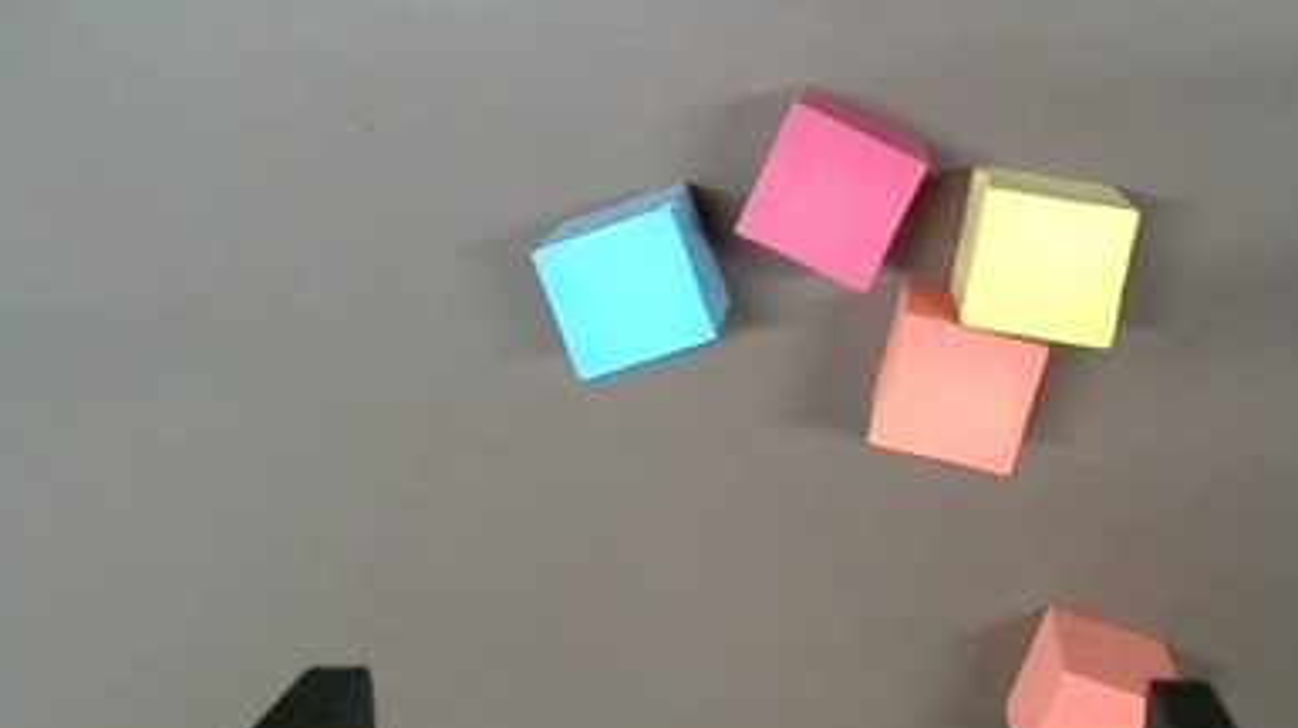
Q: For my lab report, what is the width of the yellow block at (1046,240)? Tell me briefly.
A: I'd estimate 69mm.
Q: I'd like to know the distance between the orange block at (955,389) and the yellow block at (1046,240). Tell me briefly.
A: approx 73mm
